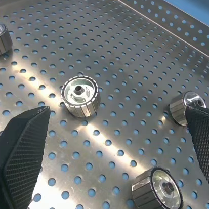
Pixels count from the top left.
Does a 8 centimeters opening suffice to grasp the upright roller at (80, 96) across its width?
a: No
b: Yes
b
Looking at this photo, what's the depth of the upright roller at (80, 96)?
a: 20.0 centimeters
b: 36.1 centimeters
a
